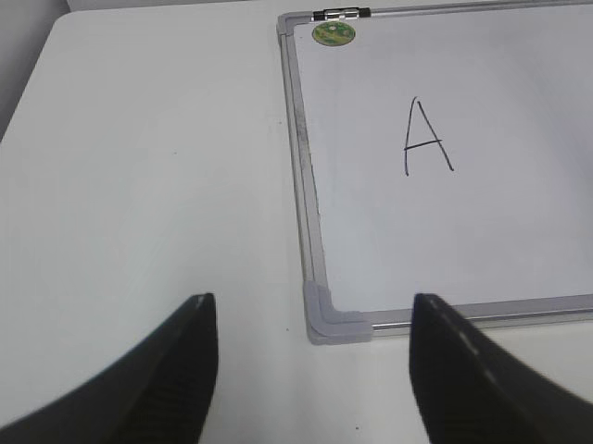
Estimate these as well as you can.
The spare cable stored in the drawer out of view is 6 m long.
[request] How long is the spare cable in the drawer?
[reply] The spare cable is 6 m long.
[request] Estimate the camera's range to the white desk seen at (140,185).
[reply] 459 mm
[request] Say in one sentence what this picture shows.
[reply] A whiteboard with a grey frame and a handwritten letter A lies on a white surface, with two dark gripper fingers at the bottom edge.
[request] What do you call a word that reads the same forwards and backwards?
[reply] A palindrome
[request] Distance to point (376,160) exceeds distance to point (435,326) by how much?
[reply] 363 mm
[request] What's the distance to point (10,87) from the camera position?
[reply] 579 mm
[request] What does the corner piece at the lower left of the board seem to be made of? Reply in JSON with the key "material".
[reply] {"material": "plastic"}
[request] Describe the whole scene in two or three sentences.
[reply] A framed whiteboard rests on a plain white tabletop, and a black letter A is written on it. A green oval sticker sits near the board's top left, just below a dark clip-like piece on the frame. Two dark, rounded gripper fingers reach in from the bottom of the view.
